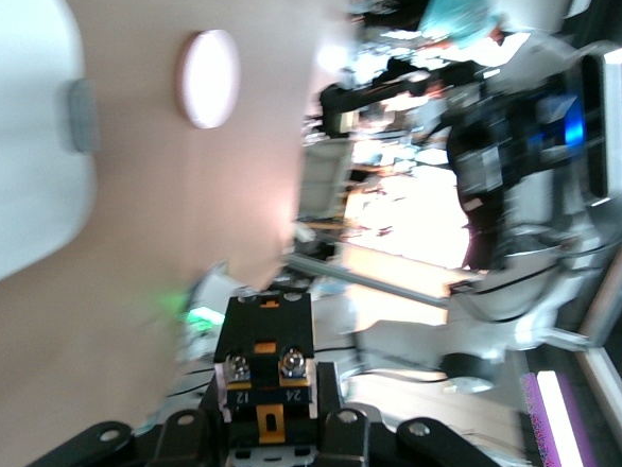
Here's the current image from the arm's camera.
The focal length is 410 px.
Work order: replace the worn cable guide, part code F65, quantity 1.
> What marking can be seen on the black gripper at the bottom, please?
Small white characters, including what looks like "21"
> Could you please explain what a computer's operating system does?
It manages the computer's hardware and lets other programs run.
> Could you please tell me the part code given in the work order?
F65
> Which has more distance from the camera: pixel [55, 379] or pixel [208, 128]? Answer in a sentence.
Of pixel [208, 128] and pixel [55, 379], the one farther from the camera is pixel [208, 128].
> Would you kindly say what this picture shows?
A tilted, partly blurry view past a black gripper shows a robot arm with a glowing blue light, a green light, a plain wall and a bright, cluttered room behind.
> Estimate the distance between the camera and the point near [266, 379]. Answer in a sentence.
The distance between the camera and the point near [266, 379] comes out to 127 millimeters.
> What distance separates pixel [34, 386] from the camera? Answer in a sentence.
Pixel [34, 386] is at a depth of 591 millimeters.
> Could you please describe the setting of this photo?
It looks like a cluttered indoor workspace or lab with robotic equipment, seen at a tilted angle.
